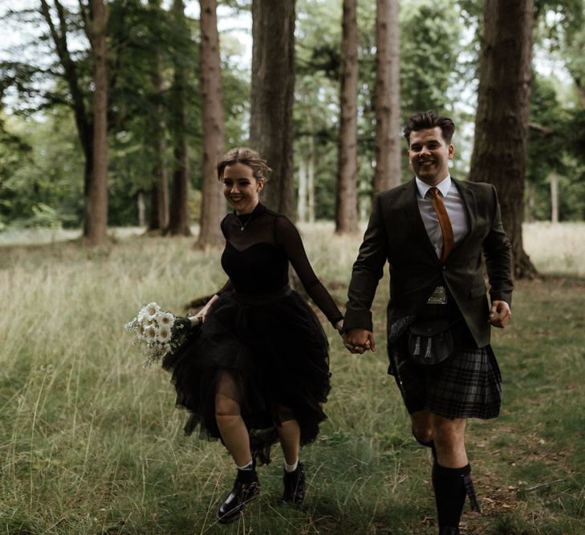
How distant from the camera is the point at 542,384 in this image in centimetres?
588

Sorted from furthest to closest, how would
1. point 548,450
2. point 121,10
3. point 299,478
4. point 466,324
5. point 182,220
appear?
point 182,220 > point 121,10 > point 548,450 > point 299,478 > point 466,324

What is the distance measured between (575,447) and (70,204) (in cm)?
5387

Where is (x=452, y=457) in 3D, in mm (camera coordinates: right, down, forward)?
(780, 924, 3010)

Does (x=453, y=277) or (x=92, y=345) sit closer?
(x=453, y=277)

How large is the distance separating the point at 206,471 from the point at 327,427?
1264mm

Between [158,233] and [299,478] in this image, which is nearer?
[299,478]

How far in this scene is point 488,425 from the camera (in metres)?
5.11

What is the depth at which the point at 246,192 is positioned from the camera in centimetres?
349

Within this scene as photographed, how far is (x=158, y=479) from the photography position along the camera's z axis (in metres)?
3.91

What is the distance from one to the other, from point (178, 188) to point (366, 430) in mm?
20158

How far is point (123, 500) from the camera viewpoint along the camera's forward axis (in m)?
3.50

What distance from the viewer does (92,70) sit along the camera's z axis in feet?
61.5

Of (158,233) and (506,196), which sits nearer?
(506,196)

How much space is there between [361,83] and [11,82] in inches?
522

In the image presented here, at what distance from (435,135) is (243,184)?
3.56ft

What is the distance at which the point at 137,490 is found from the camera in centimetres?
367

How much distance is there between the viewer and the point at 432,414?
316 centimetres

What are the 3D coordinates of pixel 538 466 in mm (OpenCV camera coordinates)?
(1651, 1338, 4164)

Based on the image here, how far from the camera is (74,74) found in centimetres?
1872

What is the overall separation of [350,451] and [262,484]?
74 cm

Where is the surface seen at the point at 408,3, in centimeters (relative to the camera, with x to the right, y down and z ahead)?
(521, -1183, 2775)

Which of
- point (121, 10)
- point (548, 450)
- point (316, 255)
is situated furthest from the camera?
point (121, 10)
